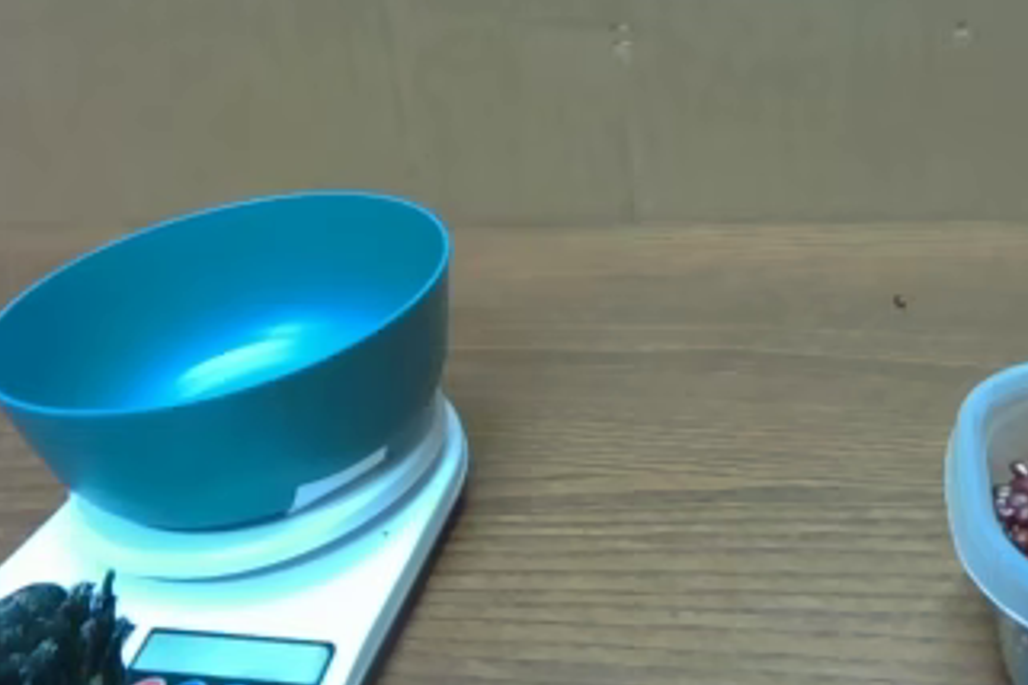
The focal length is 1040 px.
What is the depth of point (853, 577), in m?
0.356
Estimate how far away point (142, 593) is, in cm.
35.0
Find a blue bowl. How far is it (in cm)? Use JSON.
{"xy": [209, 363], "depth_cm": 44.1}
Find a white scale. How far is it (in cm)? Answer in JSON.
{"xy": [261, 603], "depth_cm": 34.1}
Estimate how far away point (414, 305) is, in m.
0.348
